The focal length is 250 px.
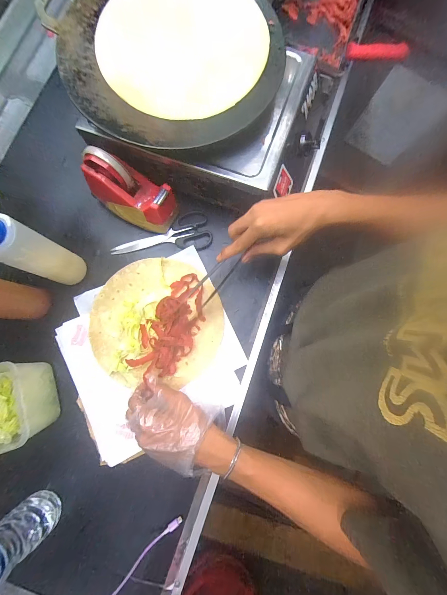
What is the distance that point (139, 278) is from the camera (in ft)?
1.608

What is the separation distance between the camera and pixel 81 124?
408 millimetres

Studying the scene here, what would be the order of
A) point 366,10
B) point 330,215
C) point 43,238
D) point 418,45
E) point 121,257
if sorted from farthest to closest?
point 418,45, point 366,10, point 121,257, point 43,238, point 330,215

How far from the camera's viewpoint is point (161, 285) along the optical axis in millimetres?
479

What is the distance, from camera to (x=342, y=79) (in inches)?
19.00

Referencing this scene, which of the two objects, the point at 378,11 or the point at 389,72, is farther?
the point at 389,72

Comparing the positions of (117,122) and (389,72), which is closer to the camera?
(117,122)

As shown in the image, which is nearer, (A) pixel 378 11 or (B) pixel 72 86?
(B) pixel 72 86

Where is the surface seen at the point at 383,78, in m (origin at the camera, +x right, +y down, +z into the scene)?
(0.516, -0.706, 0.803)

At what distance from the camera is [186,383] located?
455 mm

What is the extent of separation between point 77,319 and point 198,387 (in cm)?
26.3

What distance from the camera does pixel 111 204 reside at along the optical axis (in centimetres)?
47.7

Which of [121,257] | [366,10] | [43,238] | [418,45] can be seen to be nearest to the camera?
[43,238]

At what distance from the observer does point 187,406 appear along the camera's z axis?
14.62 inches

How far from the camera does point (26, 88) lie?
606 mm

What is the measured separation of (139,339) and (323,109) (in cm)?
59.8

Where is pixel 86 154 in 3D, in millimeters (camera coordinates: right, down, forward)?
(-223, -234, 407)

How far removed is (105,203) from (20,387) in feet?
1.140

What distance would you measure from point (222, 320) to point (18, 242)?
332 millimetres

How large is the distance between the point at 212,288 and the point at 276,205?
0.197 metres

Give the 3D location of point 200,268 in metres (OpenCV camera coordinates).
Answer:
(-0.046, -0.058, 0.495)

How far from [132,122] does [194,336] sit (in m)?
0.355

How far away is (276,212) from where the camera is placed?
0.351 metres
